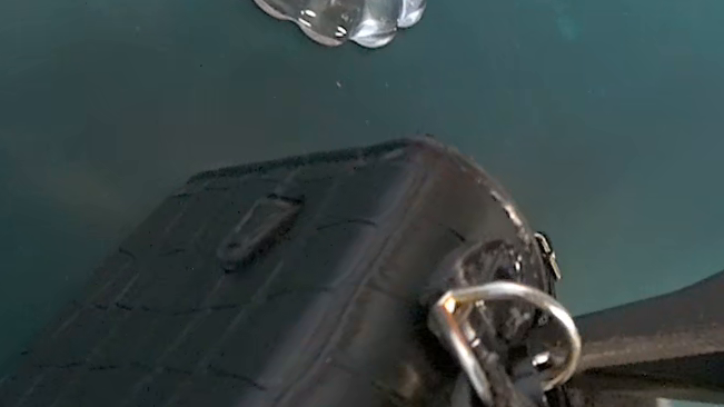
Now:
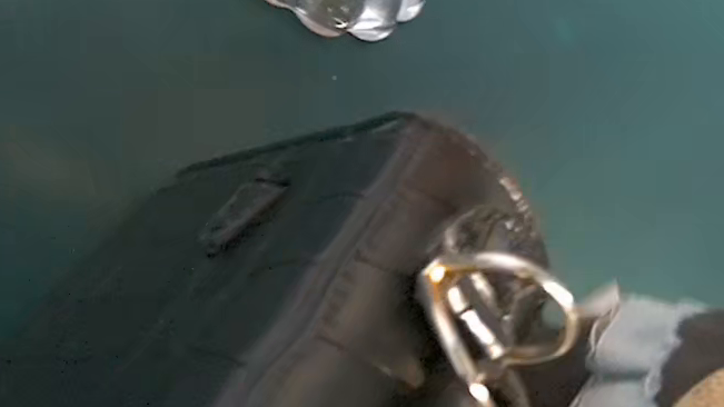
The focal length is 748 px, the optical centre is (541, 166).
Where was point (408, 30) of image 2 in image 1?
[409, 36]
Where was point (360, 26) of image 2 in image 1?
[362, 33]
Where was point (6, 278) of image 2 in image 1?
[29, 286]
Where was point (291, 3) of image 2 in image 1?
[293, 15]
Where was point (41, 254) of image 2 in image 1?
[61, 262]
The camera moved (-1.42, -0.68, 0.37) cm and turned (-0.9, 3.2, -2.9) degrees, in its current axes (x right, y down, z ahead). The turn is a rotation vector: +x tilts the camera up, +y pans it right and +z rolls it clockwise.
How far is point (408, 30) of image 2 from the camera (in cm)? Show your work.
In image 1: (409, 36)
Lens distortion: small, but non-square pixels can throw off triangulation
Depth ≈ 29.2 cm
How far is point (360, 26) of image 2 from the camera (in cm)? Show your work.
In image 1: (362, 33)
Lens distortion: small, but non-square pixels can throw off triangulation
Depth ≈ 27.3 cm
